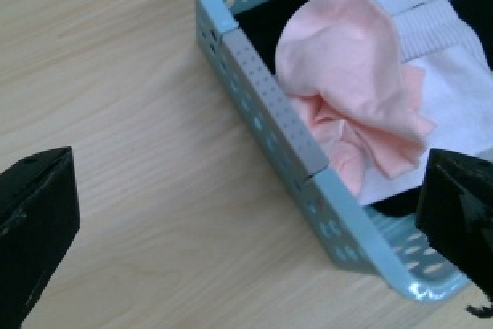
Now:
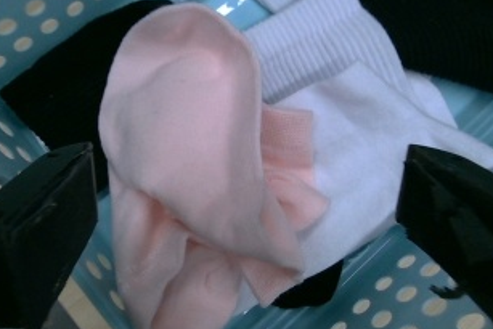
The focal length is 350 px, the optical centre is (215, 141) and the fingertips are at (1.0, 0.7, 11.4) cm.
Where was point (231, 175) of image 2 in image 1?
[376, 88]
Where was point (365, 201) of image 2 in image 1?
[455, 142]
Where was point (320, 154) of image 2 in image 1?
[424, 105]
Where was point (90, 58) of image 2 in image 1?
[263, 24]
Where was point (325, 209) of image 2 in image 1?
[433, 130]
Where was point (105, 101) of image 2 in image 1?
[280, 45]
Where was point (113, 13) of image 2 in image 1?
out of view
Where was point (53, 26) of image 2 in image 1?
out of view
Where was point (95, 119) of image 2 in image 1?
[272, 55]
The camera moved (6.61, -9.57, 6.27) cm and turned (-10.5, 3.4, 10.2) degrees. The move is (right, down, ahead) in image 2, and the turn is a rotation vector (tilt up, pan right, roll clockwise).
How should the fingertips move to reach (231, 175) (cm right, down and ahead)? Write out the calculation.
Same point in image 1: (376, 88)
Lens distortion: small
With the camera's turn undone = (376, 88) rotated by (10.5, -3.4, -10.2) degrees = (341, -5)
Shift in y = -5 - 175 = -180 px
Pixels from centre = -5 - 141 = -146 px
Depth = (focal length × move down - pixels from centre × move ahead) / shift = (350 × (-9.57) - (-146) × 6.27) / (-180) = (-3349.5 - (-915.42)) / (-180) = -2434.08 / (-180) = 13.5 cm
Right of the camera = (x - centre x) × depth / focal length = (231 - 215) × 13.5 / 350 = 0.6 cm
Down from the camera = (y - centre y) × depth / focal length = (175 - 141) × 13.5 / 350 = 1.3 cm
From the fingertips = (right, down, depth) - fingertips = (0.6, 1.3, 13.5) - (1.0, 0.7, 11.4) = (-0.4, 0.6, 2.1) cm
If I closed now, would that point be between the fingertips? no
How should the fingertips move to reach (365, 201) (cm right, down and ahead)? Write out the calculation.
Same point in image 1: (455, 142)
Lens distortion: small
With the camera's turn undone = (455, 142) rotated by (10.5, -3.4, -10.2) degrees = (422, 38)
Shift in y = 38 - 201 = -163 px
Pixels from centre = 38 - 141 = -103 px
Depth = (focal length × move down - pixels from centre × move ahead) / shift = (350 × (-9.57) - (-103) × 6.27) / (-163) = (-3349.5 - (-645.81)) / (-163) = -2703.69 / (-163) = 16.6 cm
Right of the camera = (x - centre x) × depth / focal length = (365 - 215) × 16.6 / 350 = 7.1 cm
Down from the camera = (y - centre y) × depth / focal length = (201 - 141) × 16.6 / 350 = 2.8 cm
From the fingertips = (right, down, depth) - fingertips = (7.1, 2.8, 16.6) - (1.0, 0.7, 11.4) = (6.1, 2.1, 5.2) cm
If I closed now, would that point be between the fingertips? no
